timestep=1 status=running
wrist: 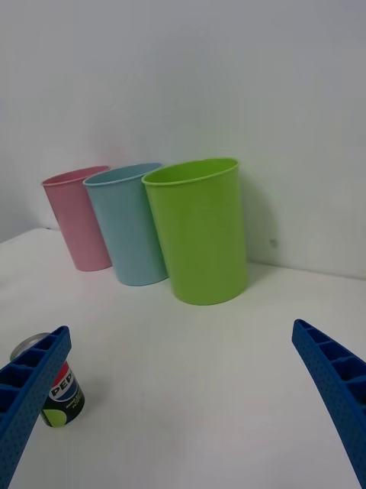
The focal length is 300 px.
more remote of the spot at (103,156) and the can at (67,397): The spot at (103,156).
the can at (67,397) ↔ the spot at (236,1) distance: 587 mm.
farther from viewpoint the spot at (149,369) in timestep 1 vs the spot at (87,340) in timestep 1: The spot at (87,340) in timestep 1.
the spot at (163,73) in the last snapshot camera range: 559 mm.
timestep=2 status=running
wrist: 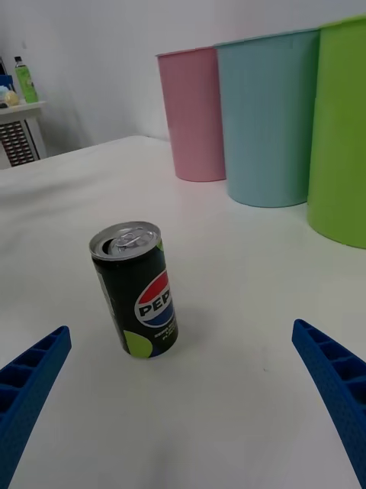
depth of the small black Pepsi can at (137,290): 213 mm.
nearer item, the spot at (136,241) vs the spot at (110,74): The spot at (136,241).
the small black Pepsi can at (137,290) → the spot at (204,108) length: 402 mm.
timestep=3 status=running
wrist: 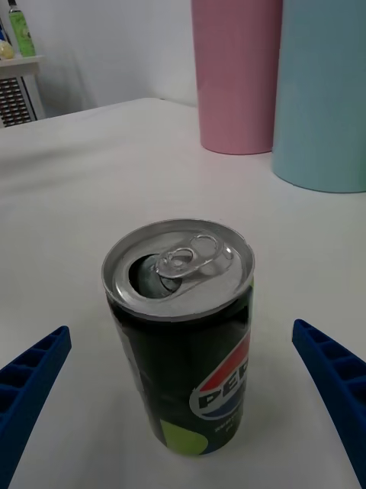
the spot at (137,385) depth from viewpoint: 128 mm.
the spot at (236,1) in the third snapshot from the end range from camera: 437 mm.
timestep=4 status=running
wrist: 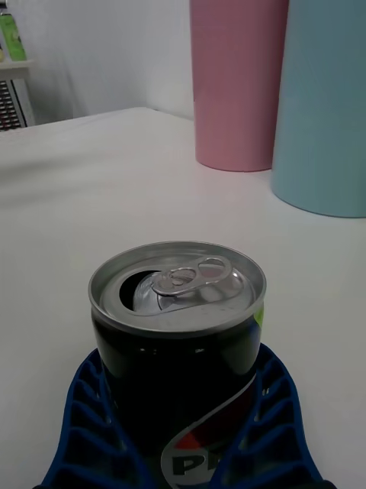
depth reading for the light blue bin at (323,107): 279 mm.
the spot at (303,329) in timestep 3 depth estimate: 132 mm.
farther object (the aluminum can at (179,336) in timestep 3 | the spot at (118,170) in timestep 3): The spot at (118,170) in timestep 3.
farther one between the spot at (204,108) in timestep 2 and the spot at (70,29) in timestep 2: The spot at (70,29) in timestep 2.
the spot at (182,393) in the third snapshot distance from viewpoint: 109 mm.
